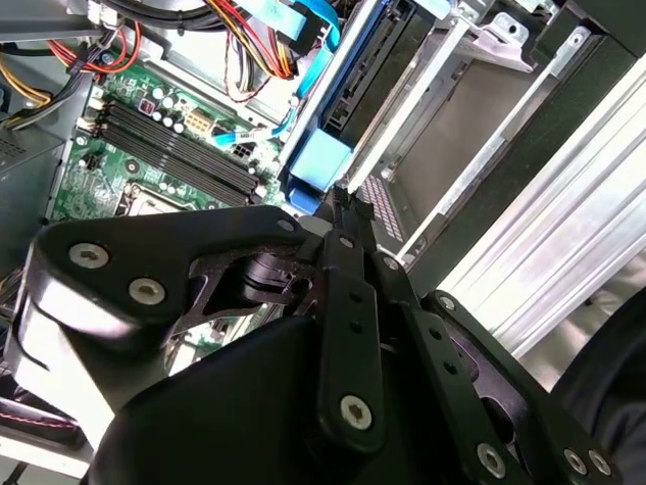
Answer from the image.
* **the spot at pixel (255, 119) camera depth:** 13.1 in.
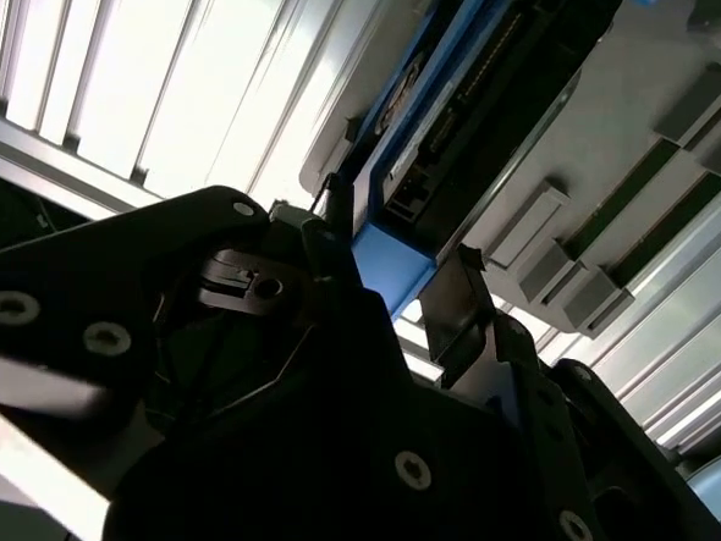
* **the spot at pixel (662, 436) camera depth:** 14.6 in.
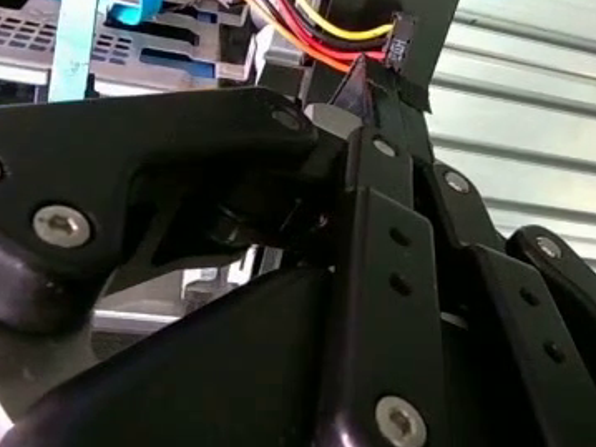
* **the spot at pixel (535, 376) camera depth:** 3.2 in.
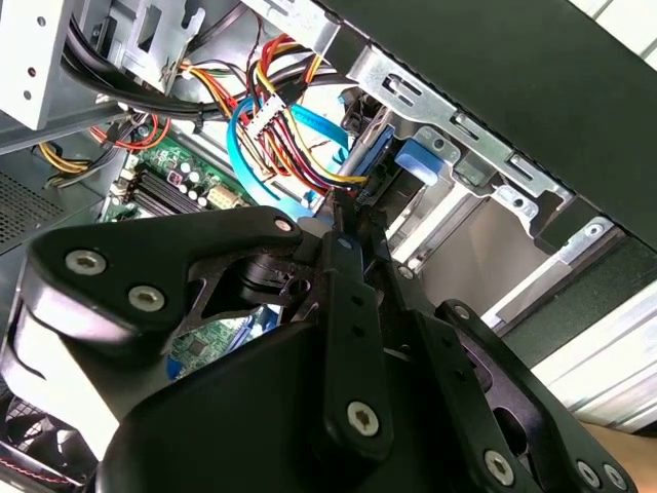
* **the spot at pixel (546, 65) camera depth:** 4.5 in.
